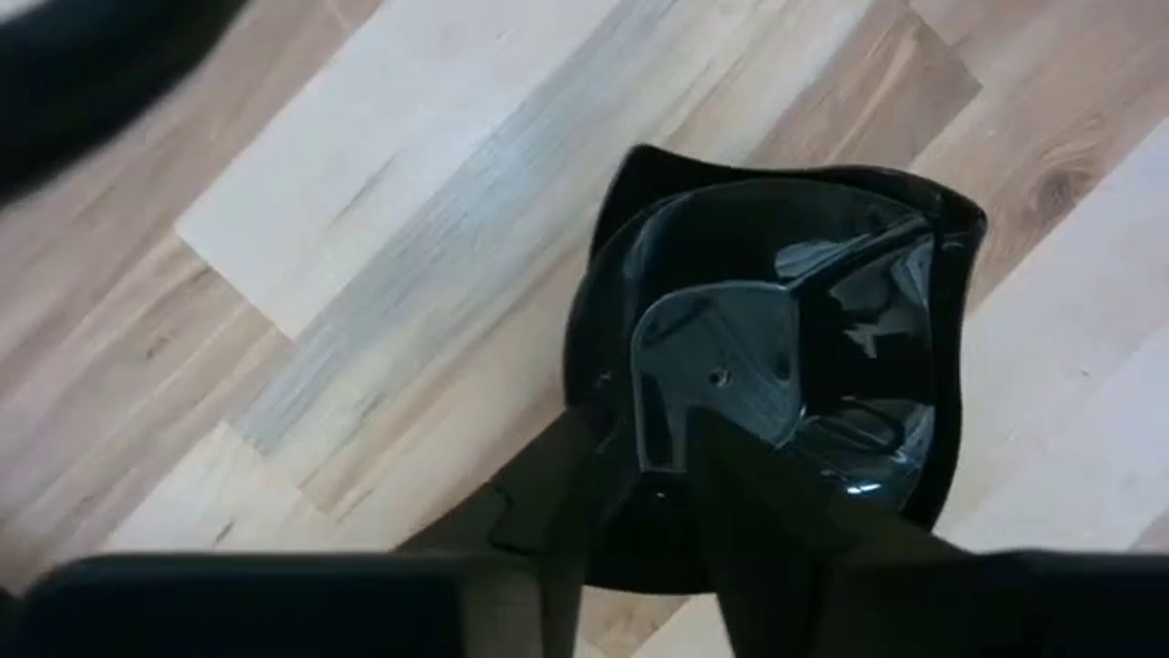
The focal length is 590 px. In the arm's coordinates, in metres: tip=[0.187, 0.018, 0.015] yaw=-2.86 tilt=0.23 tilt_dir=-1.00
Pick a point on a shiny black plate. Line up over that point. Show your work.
Shiny black plate: pixel (777, 357)
Spot straight below the gripper: (643, 438)
Offset right in the image ≈ 0.026 m
Offset up in the image ≈ 0.013 m
Image right, in the arm's axes = (cos(yaw), sin(yaw)) = (cos(-2.86), sin(-2.86)) = (-0.961, -0.278)
Image up, in the arm's axes = (-sin(yaw), cos(yaw)) = (0.278, -0.961)
Move = offset right × image right + offset up × image up = 0.026 × (-0.961, -0.278) + 0.013 × (0.278, -0.961) = (-0.021, -0.020) m
Target = tip + move = (0.187, 0.018) + (-0.021, -0.020) = (0.166, -0.002) m
Distance to move = √((-0.021)² + (-0.020)²) = 0.029 m
Lined up before moving (within 0.02 m)? 0.029 ≥ 0.02, so no
